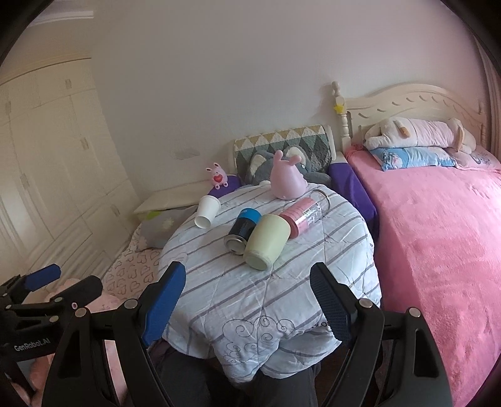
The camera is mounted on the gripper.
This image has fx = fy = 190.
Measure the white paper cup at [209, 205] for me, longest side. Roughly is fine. I'd say 11 cm.
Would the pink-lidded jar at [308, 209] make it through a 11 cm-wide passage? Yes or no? Yes.
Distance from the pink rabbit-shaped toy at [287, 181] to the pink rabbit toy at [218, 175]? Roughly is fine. 72 cm or so.
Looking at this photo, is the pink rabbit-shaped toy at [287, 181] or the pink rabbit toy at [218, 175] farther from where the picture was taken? The farther one is the pink rabbit toy.
